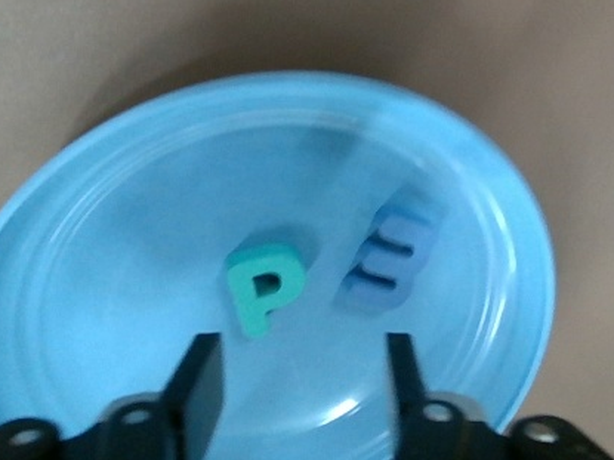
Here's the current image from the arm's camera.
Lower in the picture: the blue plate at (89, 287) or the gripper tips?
the gripper tips
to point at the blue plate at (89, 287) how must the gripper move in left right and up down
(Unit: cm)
left by 7.0 cm and up by 1.5 cm
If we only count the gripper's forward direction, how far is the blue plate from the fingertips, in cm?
2.1 cm
